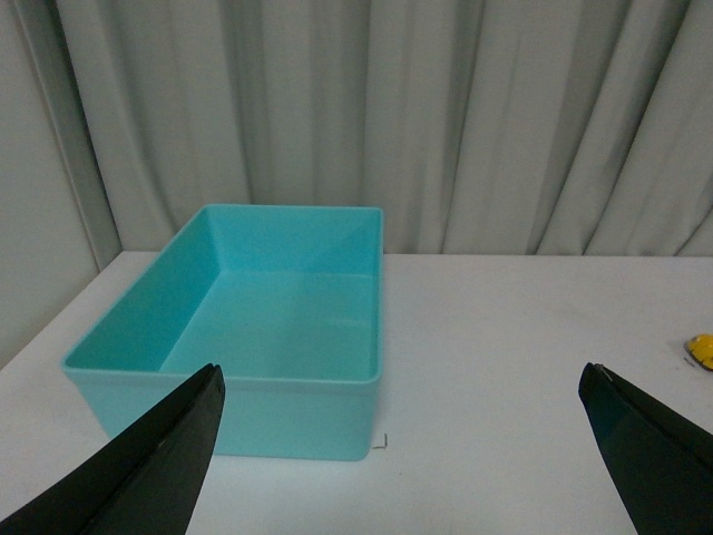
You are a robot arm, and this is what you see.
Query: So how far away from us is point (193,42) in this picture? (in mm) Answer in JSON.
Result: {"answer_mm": 518}
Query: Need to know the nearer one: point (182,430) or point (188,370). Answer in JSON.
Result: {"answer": "point (182,430)"}
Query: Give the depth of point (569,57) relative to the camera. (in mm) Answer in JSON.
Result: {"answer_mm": 528}
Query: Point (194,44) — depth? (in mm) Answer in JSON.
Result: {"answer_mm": 519}
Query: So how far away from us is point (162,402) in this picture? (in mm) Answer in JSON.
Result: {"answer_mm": 84}
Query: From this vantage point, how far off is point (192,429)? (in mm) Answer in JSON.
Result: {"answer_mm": 84}
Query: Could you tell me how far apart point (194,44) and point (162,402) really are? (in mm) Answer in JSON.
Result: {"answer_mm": 547}
